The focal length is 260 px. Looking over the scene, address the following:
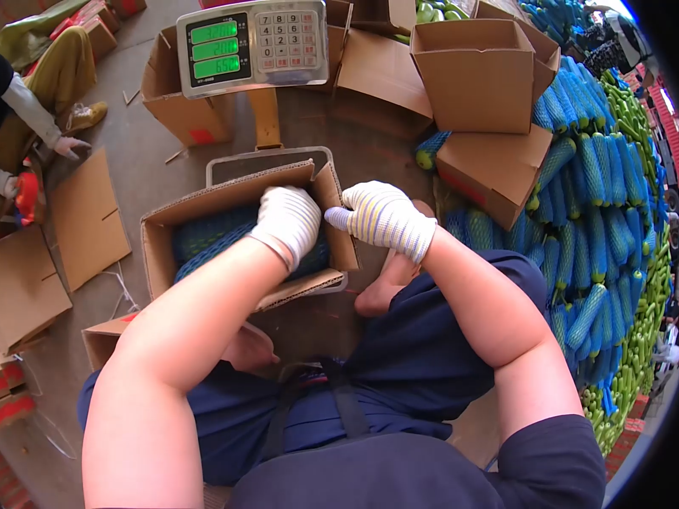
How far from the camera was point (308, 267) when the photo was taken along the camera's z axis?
0.391m

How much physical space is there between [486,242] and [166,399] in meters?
0.703

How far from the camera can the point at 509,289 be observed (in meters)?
0.222

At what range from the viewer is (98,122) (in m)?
0.498

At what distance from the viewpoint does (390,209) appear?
269 millimetres

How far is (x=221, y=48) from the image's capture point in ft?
0.891

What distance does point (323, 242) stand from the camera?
39.3 centimetres

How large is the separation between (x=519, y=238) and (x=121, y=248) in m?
1.135

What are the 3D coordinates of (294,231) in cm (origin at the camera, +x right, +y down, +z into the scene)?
(-4.9, -2.5, 28.2)

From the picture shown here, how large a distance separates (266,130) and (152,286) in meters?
0.452

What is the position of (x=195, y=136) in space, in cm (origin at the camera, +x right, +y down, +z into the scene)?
(-35.8, -30.3, 53.9)

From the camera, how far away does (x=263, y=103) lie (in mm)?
474

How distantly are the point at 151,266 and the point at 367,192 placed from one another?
0.936ft

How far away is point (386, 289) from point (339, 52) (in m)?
0.568

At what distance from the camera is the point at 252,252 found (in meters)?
0.237

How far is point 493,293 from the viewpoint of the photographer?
0.223m

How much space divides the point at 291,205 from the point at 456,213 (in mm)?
542

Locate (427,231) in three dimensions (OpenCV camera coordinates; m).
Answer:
(0.090, -0.023, 0.255)
